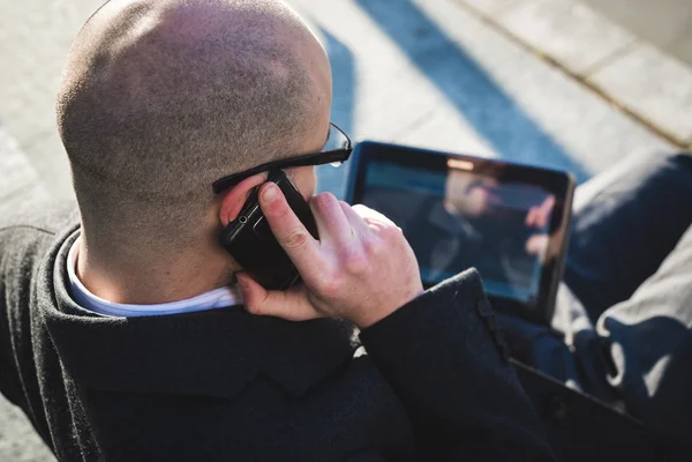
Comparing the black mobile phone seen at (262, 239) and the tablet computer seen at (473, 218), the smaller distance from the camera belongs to the black mobile phone.
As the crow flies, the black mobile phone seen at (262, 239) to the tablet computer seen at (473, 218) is 38 cm.
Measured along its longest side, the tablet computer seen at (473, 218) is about 26 cm.
